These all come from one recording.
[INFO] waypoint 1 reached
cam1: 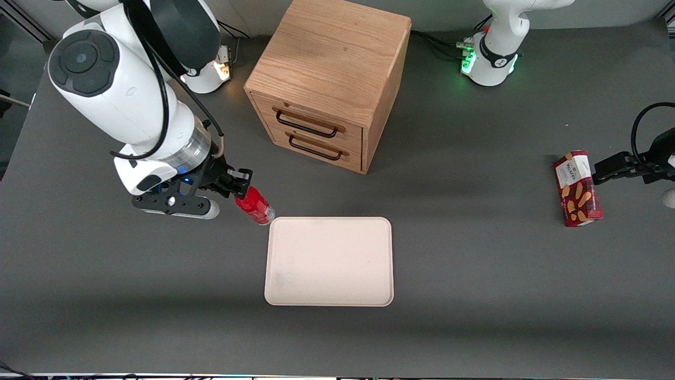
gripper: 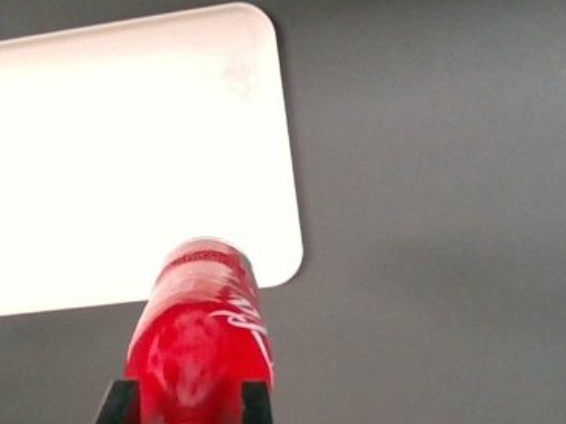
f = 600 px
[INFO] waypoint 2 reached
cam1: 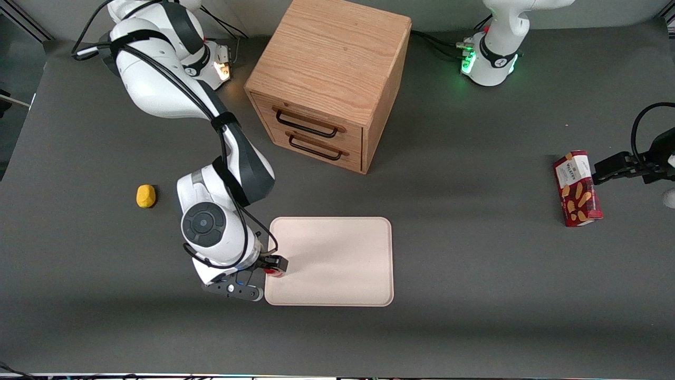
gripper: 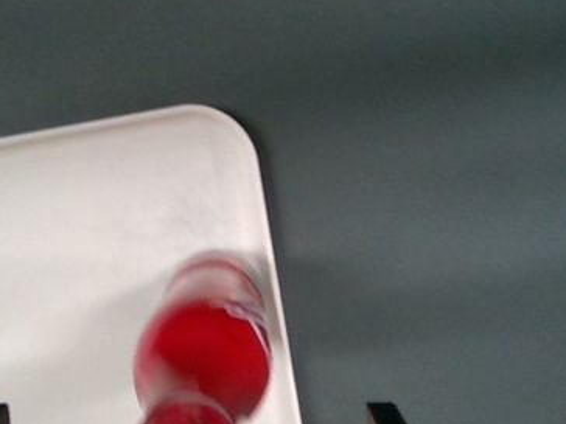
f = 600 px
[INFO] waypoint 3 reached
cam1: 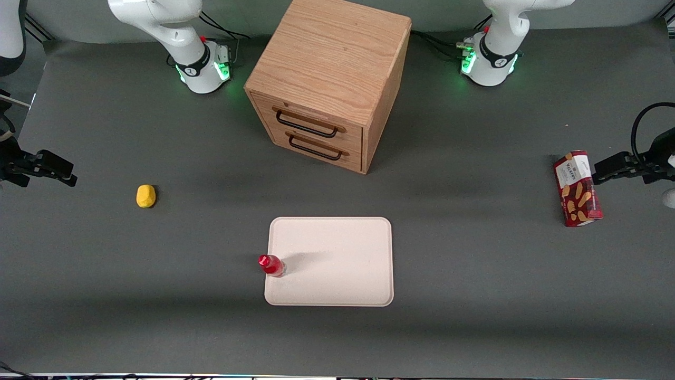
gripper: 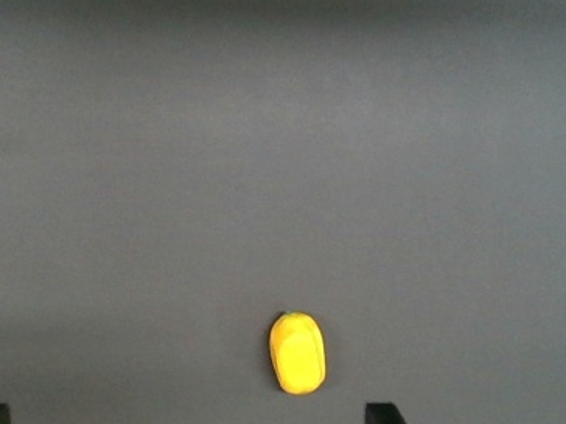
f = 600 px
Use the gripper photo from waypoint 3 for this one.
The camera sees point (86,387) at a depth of fifty-eight centimetres.
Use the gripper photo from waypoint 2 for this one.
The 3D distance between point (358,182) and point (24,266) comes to nineteen centimetres.
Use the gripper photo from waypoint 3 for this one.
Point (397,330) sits sixty-two centimetres from the camera.
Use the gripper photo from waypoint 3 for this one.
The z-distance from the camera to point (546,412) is sixty-five centimetres.
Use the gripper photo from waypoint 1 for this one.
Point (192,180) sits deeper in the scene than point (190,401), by forty-one centimetres.
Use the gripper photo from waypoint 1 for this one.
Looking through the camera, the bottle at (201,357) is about seventeen centimetres away.
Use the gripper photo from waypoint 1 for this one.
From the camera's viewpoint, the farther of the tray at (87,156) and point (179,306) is the tray at (87,156).
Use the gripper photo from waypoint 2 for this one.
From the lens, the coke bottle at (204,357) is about twenty centimetres away.
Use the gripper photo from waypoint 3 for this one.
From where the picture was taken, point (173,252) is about fifty-eight centimetres away.
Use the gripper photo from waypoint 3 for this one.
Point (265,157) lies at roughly fifty-nine centimetres from the camera.
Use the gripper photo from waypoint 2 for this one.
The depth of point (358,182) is thirty-three centimetres.
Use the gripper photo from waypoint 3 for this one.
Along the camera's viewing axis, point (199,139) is fifty-seven centimetres out.
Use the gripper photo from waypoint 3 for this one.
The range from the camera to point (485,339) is sixty-four centimetres.
